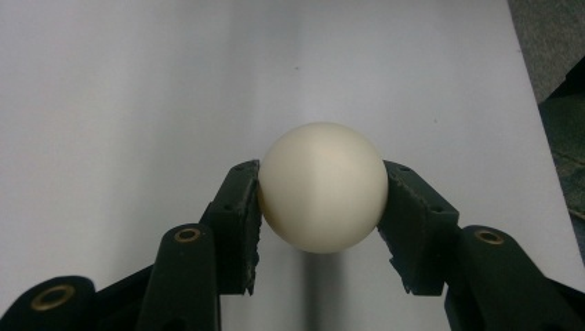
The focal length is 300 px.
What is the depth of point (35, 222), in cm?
14.5
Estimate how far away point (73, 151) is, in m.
0.156
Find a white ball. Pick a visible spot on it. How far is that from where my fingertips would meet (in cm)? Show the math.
Where the fingertips would meet: at (319, 182), depth ≈ 11.2 cm
White ball: at (322, 175), depth ≈ 8.0 cm
Forward = object depth − fingertip depth = 8.0 − 11.2 = -3.2 cm
Right of the fingertips ≈ -0.2 cm
Down from the fingertips ≈ -0.4 cm
Distance = √(forward² + right² + down²) = √((-3.2)² + (-0.2)² + (-0.4)²) = 3.2 cm
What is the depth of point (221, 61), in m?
0.168
